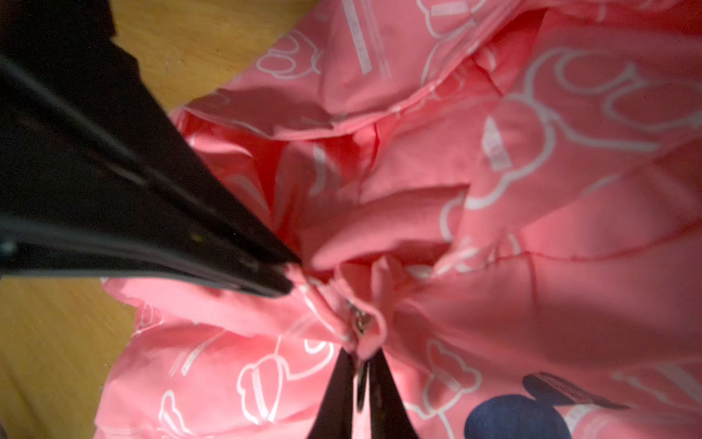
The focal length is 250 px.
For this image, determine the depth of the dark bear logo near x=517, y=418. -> I'd estimate 10.5 cm.
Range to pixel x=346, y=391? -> The camera is 7.2 cm from pixel x=346, y=391.
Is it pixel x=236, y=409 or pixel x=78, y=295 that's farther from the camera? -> Pixel x=78, y=295, I'd say.
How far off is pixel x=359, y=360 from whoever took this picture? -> 9.0 cm, roughly.
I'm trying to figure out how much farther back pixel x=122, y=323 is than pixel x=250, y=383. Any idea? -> About 11.0 cm further away.
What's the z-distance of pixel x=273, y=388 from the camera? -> It's about 13.1 cm away.
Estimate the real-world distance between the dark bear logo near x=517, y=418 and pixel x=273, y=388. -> Just about 11.5 cm.
